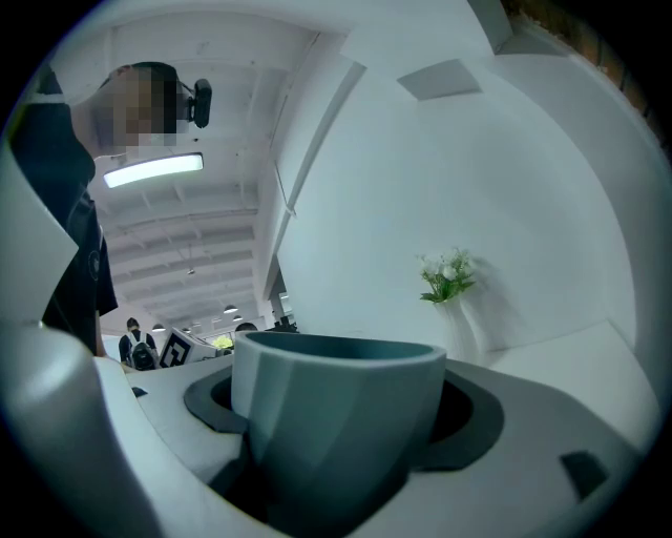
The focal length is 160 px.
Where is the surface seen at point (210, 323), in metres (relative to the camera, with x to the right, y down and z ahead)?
(-4.291, 1.797, 4.396)

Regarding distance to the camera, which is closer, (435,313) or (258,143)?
(435,313)

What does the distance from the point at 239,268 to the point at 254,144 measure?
383.0 centimetres

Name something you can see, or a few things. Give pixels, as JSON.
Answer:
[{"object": "cup", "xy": [334, 406]}]

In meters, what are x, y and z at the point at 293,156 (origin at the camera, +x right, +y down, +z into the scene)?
(-0.382, -1.005, 1.192)

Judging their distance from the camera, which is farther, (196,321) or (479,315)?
(196,321)

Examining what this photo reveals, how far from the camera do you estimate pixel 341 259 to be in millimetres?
963

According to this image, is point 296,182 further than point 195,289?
No

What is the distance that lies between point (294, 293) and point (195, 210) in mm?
2329

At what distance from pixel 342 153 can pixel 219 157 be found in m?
2.134

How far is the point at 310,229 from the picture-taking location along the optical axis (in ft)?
4.122

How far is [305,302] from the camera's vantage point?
5.337ft

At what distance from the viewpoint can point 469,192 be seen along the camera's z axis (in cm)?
36.0

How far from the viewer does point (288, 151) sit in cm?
127.4

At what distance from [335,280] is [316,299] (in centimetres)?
40.0

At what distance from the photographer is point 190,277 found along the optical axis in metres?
3.689

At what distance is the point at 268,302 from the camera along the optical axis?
451.1 centimetres

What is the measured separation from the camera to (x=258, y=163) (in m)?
2.022
